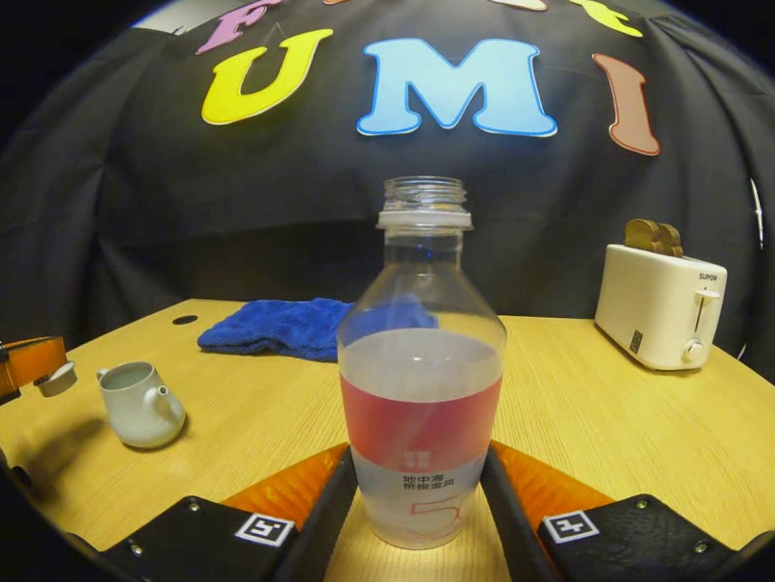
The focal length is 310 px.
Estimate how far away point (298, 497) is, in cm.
8.7
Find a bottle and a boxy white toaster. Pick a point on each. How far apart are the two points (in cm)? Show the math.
Bottle: at (420, 332), depth ≈ 8.8 cm
Boxy white toaster: at (659, 299), depth ≈ 28.6 cm
Difference across the image ≈ 29.2 cm
Depth difference = 28.6 − 8.8 = 19.8 cm
Distance = √(difference across the image² + depth difference²) = √(29.2² + 19.8²) = 35.3 cm
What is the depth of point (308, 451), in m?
0.210
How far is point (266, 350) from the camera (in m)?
0.383
